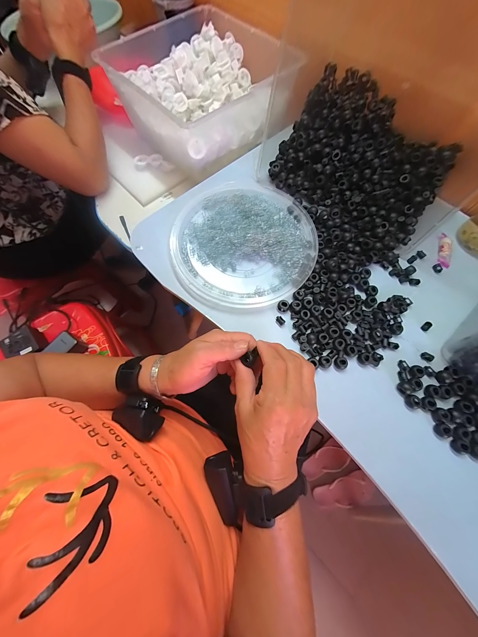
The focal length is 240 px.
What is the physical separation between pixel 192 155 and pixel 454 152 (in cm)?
43.1

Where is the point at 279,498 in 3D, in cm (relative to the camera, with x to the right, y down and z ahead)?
(4.1, 17.9, 23.8)

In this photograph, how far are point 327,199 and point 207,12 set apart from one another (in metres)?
0.510

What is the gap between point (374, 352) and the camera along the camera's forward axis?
336 millimetres

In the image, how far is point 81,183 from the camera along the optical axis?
482 mm

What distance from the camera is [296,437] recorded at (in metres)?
0.240

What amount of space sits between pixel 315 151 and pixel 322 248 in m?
0.174

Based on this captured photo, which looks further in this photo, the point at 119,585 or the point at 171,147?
the point at 171,147

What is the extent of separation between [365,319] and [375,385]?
0.249 metres

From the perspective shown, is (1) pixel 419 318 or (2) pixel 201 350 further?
(1) pixel 419 318

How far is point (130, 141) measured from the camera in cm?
57.6

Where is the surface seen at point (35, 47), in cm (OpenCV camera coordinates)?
(-45.4, -60.7, 51.9)

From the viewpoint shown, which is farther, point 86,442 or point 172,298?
point 172,298

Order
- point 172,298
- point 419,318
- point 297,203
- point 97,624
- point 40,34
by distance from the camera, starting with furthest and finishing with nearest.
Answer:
point 172,298
point 40,34
point 297,203
point 419,318
point 97,624

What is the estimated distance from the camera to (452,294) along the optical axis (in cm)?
37.9

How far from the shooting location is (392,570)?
0.787 metres

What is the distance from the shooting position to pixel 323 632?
808mm

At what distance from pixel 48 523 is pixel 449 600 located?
1213 millimetres

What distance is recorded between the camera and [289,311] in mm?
360

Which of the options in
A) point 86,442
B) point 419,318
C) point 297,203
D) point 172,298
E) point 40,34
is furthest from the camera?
point 172,298

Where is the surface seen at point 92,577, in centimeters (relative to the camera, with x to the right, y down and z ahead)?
(-8.9, 15.6, 14.5)

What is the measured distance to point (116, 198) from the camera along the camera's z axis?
512 mm

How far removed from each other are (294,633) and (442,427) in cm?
26.4
